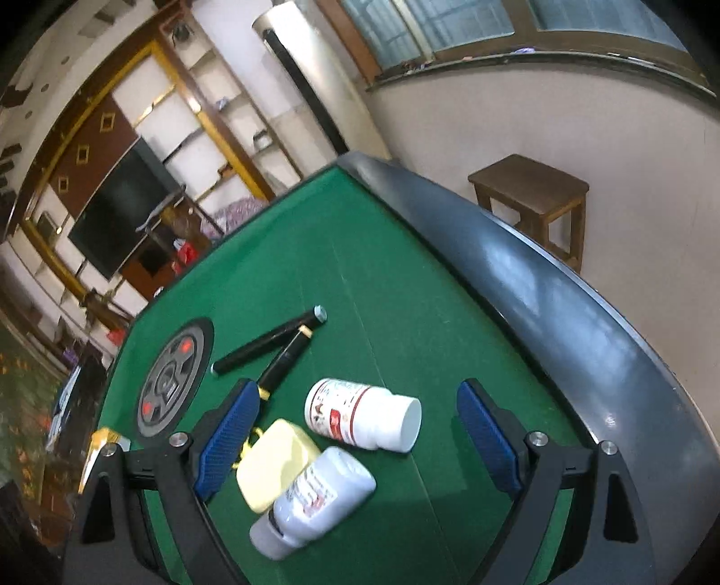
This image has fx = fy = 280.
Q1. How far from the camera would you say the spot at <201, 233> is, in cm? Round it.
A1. Approximately 145 cm.

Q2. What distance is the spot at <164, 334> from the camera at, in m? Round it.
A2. Approximately 0.45 m.

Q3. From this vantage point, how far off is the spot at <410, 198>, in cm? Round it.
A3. Approximately 31 cm.

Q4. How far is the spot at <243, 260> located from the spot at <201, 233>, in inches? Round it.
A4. Approximately 50 in.

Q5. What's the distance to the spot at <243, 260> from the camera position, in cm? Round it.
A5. 46 cm or so.

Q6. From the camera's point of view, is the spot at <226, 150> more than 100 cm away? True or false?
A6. true

